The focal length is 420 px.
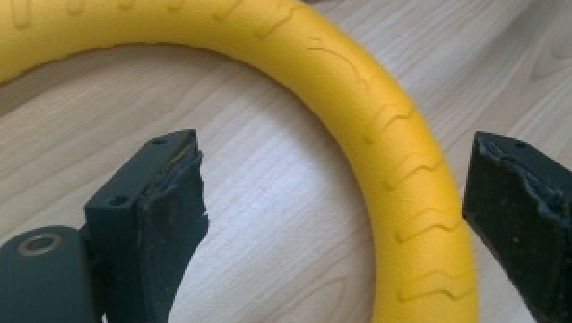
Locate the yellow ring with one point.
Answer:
(401, 173)

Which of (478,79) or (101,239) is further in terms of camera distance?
(478,79)

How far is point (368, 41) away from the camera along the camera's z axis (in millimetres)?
259

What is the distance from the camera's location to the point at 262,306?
185mm

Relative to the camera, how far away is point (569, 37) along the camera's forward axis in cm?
28.4

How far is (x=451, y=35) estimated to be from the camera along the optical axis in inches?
10.66

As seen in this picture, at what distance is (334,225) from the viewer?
205mm

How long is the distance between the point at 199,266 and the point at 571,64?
0.271 m

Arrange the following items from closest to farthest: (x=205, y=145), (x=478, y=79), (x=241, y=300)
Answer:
1. (x=241, y=300)
2. (x=205, y=145)
3. (x=478, y=79)

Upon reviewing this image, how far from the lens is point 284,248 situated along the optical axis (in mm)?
198

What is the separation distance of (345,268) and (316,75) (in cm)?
9.4

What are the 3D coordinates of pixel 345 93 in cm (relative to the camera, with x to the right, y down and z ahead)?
(2.8, -3.2, 19.7)

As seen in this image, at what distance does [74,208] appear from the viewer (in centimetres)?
19.6

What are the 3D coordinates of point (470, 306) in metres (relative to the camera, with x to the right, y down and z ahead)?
(0.070, 0.055, 0.154)

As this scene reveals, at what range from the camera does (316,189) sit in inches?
8.35

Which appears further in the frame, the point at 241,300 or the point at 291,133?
the point at 291,133

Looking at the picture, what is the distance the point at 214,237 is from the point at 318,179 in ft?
0.194

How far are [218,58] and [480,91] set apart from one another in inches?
6.30
